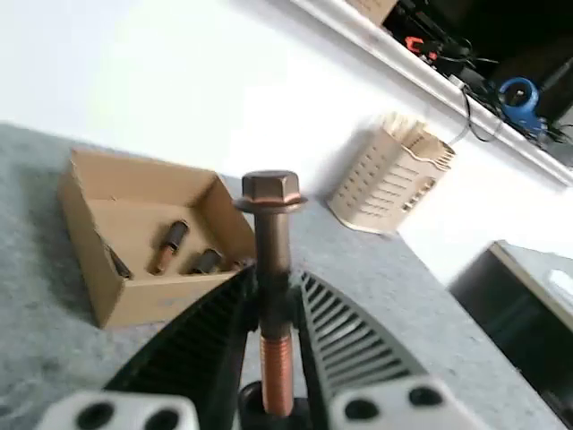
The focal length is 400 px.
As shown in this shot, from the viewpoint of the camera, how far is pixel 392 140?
651mm

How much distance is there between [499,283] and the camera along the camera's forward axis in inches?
53.05

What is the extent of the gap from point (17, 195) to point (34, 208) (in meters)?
0.02

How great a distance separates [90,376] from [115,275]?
0.214 feet

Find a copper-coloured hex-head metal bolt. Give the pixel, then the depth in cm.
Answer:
(270, 255), 11.3 cm

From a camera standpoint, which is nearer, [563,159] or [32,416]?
[32,416]

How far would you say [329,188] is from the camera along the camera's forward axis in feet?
2.39

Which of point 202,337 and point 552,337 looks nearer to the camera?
point 202,337

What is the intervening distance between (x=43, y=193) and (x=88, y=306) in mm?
132

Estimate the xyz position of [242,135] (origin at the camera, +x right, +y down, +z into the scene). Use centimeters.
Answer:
(-6.2, -11.1, 56.2)

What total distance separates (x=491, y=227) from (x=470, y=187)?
0.931 feet

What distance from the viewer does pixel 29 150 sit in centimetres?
40.0

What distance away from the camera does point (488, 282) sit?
1376 mm

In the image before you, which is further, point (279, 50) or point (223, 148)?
point (223, 148)

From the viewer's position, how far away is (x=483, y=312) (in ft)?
4.57

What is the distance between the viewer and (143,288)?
0.915 feet

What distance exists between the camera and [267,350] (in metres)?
0.12

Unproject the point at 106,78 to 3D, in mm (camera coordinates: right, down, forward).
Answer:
(-189, -144, 427)
